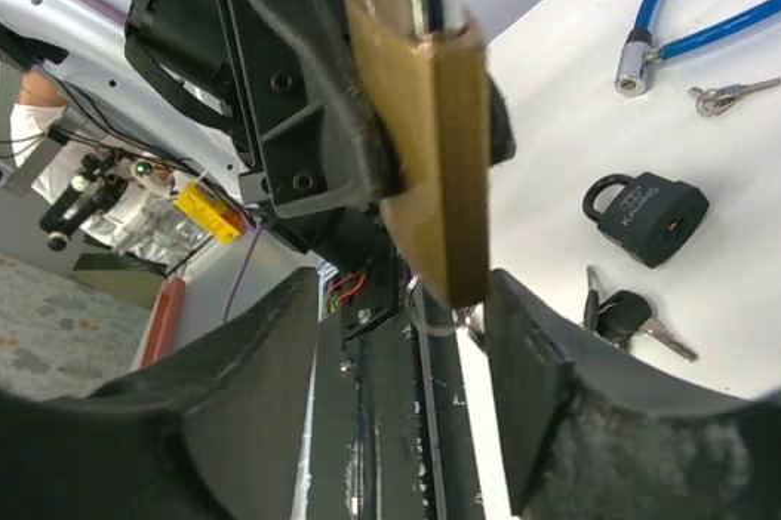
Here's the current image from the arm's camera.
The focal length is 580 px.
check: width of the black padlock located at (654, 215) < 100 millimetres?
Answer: Yes
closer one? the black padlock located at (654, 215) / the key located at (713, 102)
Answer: The black padlock
